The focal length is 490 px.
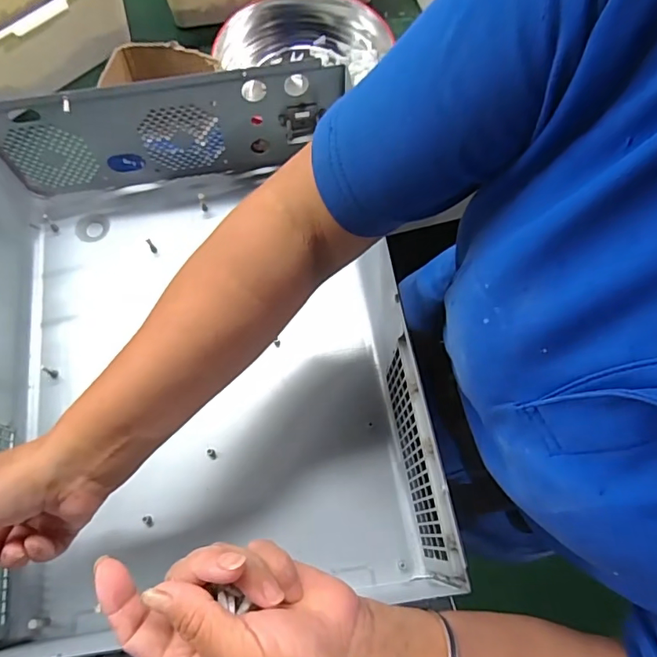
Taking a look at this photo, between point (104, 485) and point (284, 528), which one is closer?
point (104, 485)

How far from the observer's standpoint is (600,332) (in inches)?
8.21

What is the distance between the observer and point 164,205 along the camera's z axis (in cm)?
50.1

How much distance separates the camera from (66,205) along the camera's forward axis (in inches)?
19.57

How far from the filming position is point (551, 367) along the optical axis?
9.02 inches

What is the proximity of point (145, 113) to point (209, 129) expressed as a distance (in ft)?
0.19

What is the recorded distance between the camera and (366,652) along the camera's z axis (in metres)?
0.23

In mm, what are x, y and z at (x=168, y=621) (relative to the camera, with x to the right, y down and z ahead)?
(-75, 138, 214)

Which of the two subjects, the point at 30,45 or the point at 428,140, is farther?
the point at 30,45

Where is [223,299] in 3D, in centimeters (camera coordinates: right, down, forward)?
(-6.0, -1.5, 27.1)

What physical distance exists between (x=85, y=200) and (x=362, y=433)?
14.43 inches

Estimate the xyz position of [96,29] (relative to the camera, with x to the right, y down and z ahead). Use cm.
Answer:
(-31.8, -40.4, 68.3)

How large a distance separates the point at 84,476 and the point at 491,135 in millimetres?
271

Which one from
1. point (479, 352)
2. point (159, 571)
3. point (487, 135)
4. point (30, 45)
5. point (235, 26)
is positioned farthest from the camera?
point (235, 26)

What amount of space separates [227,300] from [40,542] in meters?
0.18

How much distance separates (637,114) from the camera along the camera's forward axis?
0.19 m

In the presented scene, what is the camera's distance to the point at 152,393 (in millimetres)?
270

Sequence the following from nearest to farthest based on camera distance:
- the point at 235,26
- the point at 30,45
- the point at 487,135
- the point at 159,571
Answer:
the point at 487,135 → the point at 159,571 → the point at 30,45 → the point at 235,26

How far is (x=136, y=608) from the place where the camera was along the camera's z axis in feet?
0.73

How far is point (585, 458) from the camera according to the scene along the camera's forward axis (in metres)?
0.23

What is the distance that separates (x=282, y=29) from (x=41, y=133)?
44.3 cm

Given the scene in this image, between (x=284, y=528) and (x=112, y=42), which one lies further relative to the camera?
(x=112, y=42)

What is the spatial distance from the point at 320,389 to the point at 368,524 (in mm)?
119
